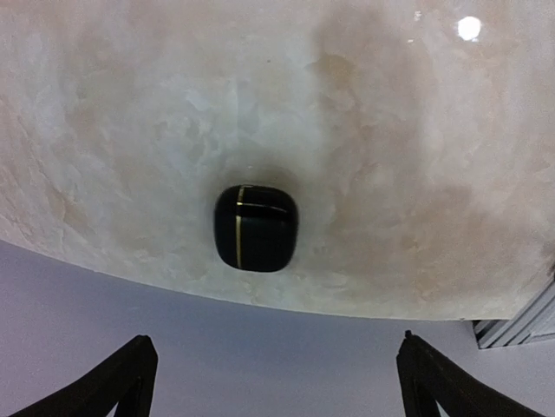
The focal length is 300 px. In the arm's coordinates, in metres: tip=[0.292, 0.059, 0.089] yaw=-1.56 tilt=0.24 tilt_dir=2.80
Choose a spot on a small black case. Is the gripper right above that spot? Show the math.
Small black case: pixel (255, 217)
Spot straight below the gripper: (288, 226)
Offset right in the image ≈ -0.017 m
Offset up in the image ≈ 0.005 m
Image right, in the arm's axes = (cos(yaw), sin(yaw)) = (cos(-1.56), sin(-1.56)) = (0.011, -1.000)
Image up, in the arm's axes = (-sin(yaw), cos(yaw)) = (1.000, 0.011)
Move = offset right * image right + offset up * image up = -0.017 * (0.011, -1.000) + 0.005 * (1.000, 0.011) = (0.005, 0.017) m
Target = tip + move = (0.292, 0.059) + (0.005, 0.017) = (0.297, 0.076) m
Distance to move = sqrt(0.005^2 + 0.017^2) = 0.018 m
Lined up (within 0.02 m)? 0.018 < 0.02, so yes
